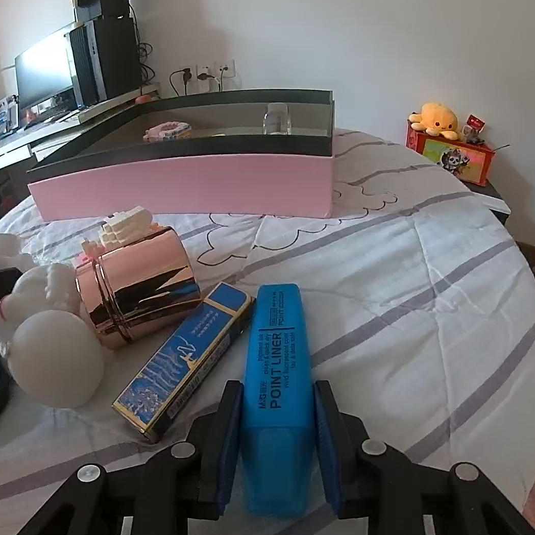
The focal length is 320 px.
**I'd like to know the width of the blue highlighter at (278, 350).**
2.4 cm wide.

**Tell me the distance from the viewpoint to the slim blue box at (184, 361).**
12.1 cm.

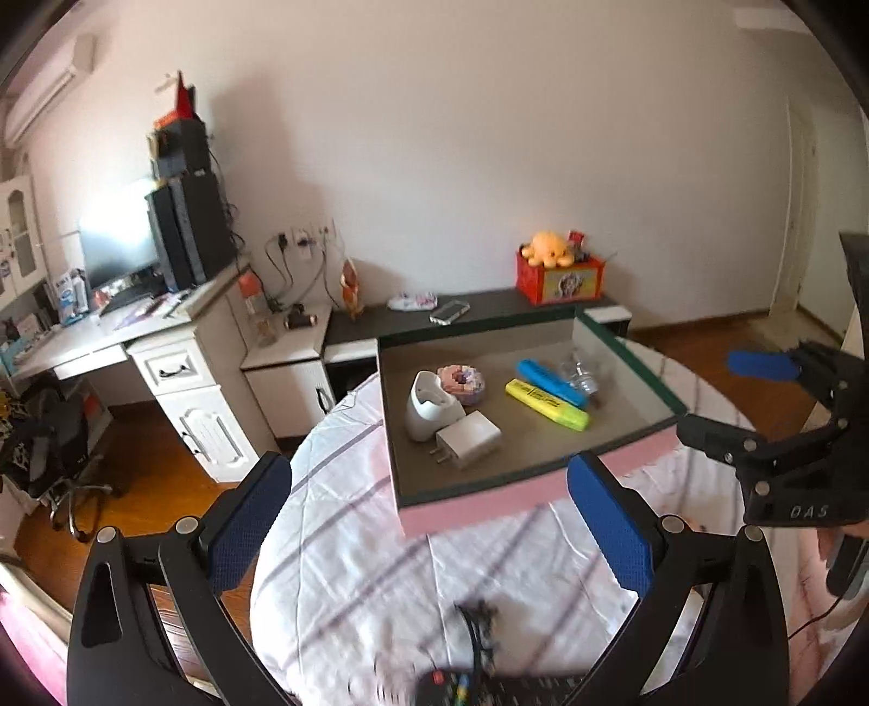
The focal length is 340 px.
**Tell me the distance from the viewpoint to the white charger plug at (470, 439).**
29.3 cm.

